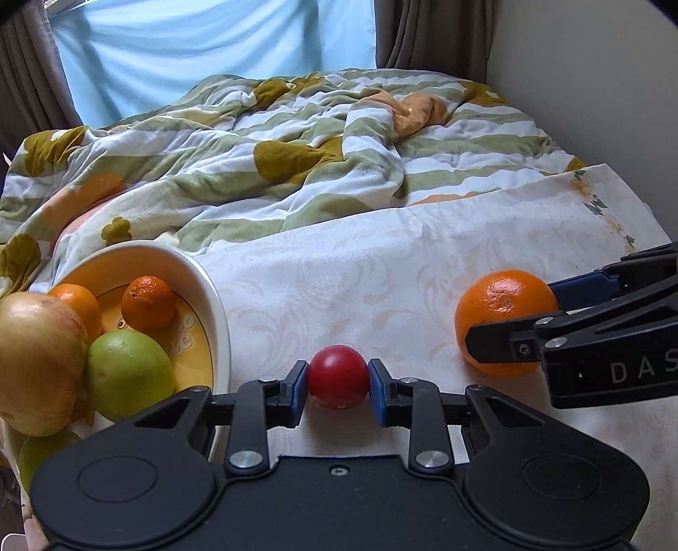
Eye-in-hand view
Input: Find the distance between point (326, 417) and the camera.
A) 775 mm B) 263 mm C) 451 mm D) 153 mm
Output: D) 153 mm
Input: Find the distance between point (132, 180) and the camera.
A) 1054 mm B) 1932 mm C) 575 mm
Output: C) 575 mm
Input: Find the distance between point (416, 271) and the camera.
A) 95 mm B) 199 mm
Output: B) 199 mm
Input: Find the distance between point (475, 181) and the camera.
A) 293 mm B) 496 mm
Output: B) 496 mm
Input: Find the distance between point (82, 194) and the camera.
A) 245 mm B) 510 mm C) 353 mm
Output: B) 510 mm
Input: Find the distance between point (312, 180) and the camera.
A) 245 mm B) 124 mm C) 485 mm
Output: C) 485 mm
